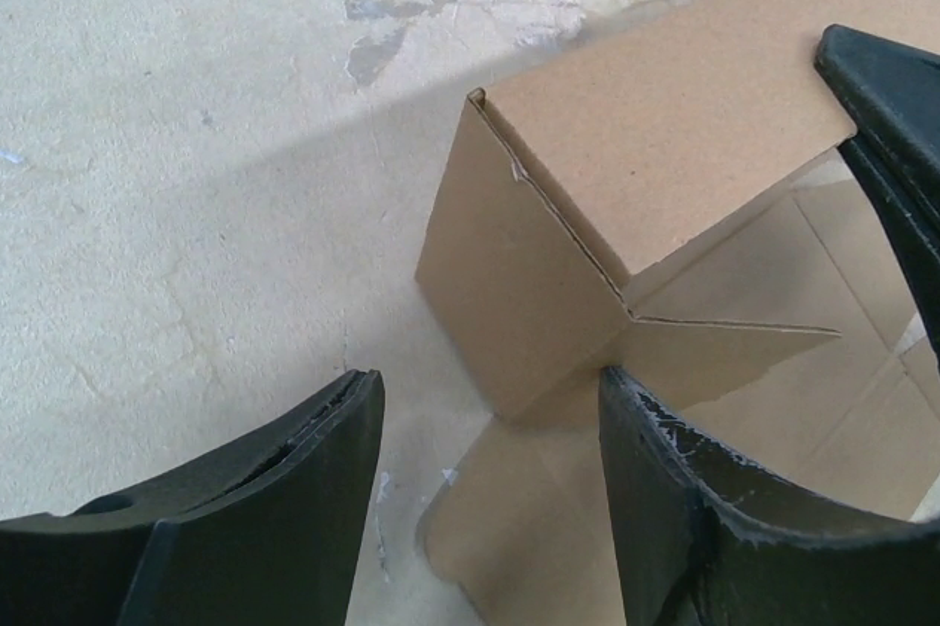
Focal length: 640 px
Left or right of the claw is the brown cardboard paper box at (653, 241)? right
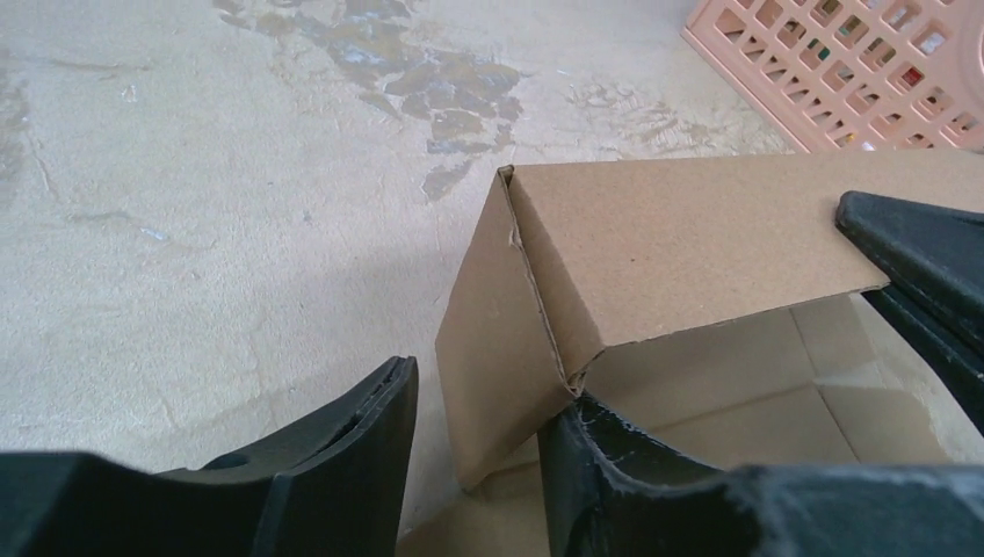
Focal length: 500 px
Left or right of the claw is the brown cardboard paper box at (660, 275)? right
